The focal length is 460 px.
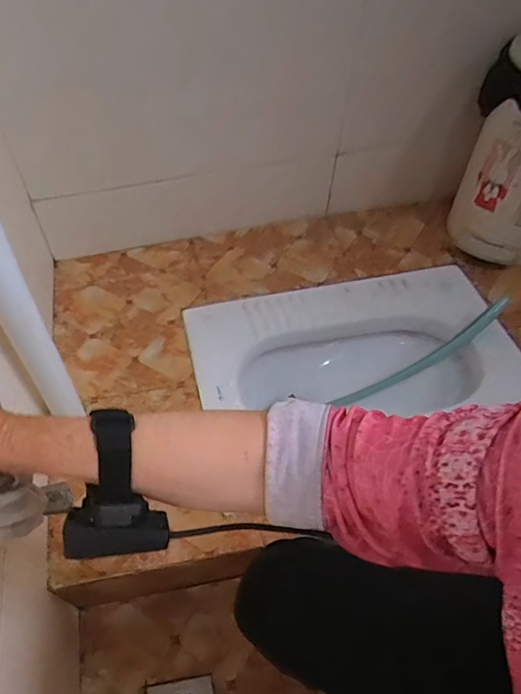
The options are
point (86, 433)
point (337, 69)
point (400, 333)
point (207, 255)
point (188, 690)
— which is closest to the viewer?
point (86, 433)

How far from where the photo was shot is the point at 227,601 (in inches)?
26.61

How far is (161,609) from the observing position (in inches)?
26.03

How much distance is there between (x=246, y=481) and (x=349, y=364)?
0.665m

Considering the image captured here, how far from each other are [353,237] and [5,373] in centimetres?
77.9

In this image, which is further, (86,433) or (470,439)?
(86,433)

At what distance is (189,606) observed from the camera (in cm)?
66.7

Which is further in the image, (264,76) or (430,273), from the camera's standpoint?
(430,273)

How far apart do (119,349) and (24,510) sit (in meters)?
0.525

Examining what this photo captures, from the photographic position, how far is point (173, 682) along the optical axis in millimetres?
601

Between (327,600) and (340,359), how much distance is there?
1.749ft

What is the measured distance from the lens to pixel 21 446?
0.841ft

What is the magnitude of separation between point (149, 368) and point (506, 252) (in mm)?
683

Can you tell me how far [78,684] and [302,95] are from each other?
1.029 metres

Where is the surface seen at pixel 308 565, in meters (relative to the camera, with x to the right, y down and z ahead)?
(0.051, 0.230, 0.460)

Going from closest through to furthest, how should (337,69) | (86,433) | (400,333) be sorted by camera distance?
(86,433)
(337,69)
(400,333)

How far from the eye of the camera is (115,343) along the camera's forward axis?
33.51 inches

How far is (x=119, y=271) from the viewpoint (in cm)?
98.8

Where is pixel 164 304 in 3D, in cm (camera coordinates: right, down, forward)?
(-19.5, -8.1, 92.4)

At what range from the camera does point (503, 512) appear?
0.696ft

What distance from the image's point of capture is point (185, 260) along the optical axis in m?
1.009

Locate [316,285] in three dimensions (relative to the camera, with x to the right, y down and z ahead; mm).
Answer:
(104, -113, 960)

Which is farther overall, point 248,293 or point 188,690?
point 248,293
